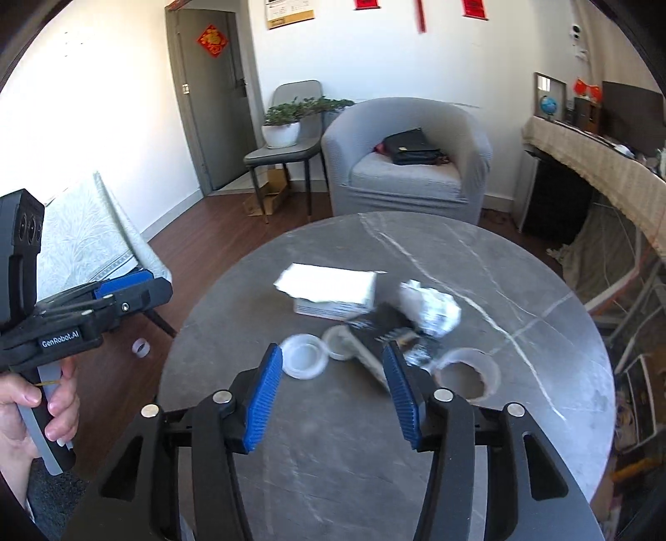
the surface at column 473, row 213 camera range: 0.927 m
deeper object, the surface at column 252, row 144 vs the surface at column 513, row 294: The surface at column 252, row 144
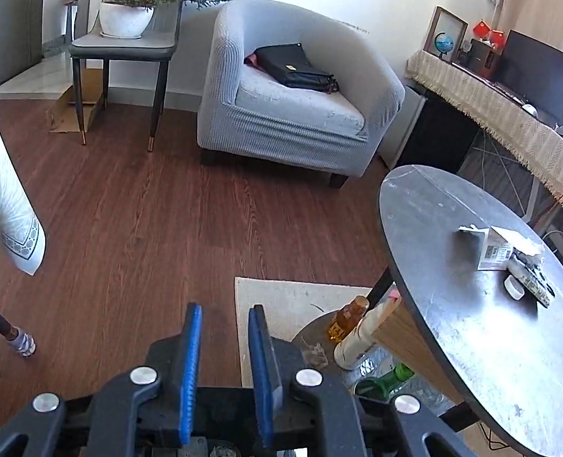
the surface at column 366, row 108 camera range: 1.149 m
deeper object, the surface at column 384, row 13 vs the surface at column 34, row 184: The surface at column 384, row 13
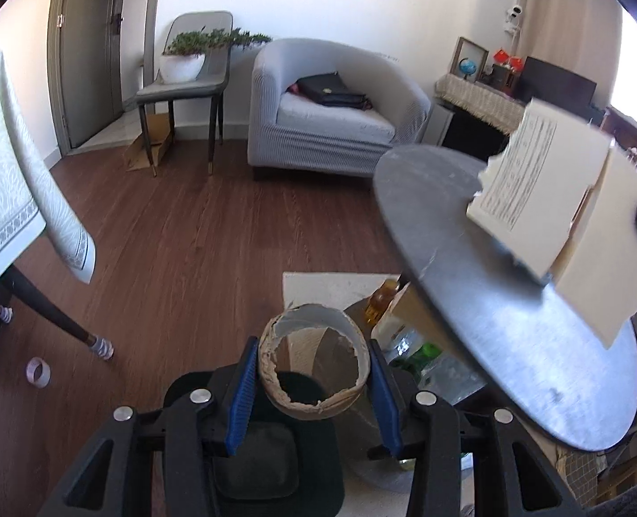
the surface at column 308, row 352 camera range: 0.661 m
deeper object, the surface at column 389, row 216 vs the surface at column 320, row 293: The surface at column 320, row 293
